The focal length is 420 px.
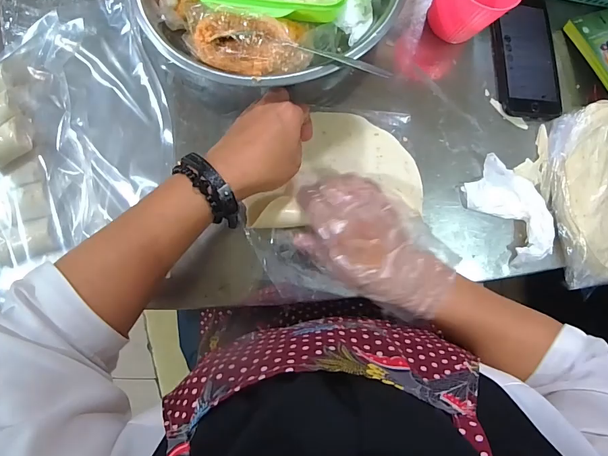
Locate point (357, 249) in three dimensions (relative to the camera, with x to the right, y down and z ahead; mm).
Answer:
(44, 18, 335)

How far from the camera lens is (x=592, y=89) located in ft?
1.324

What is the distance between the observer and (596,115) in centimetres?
37.1

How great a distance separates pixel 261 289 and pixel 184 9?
28.1 centimetres

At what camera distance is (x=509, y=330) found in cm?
32.9

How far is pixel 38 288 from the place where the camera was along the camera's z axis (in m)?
0.243

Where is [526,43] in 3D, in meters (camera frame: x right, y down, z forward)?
(0.254, -0.207, 0.389)

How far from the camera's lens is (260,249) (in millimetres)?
393

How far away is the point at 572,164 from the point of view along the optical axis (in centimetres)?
37.6

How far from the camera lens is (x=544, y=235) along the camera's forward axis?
381 mm

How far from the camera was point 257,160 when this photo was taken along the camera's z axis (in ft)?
1.050

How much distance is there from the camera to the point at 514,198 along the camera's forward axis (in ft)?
1.285

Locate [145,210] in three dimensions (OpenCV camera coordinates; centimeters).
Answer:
(-11.6, -1.0, 28.8)
